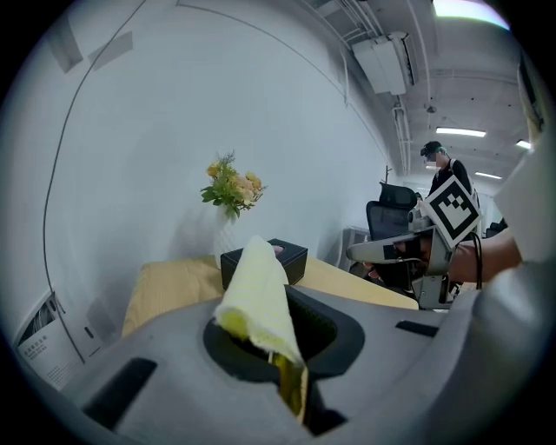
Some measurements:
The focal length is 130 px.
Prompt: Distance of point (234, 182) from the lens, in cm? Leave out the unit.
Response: 31.5

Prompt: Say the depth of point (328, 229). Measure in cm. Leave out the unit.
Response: 109.9

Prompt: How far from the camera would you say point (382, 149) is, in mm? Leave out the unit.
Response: 2146

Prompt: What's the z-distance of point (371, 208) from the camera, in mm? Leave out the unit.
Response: 745

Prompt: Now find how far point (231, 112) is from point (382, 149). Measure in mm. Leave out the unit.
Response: 3146

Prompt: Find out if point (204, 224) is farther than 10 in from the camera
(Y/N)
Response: Y

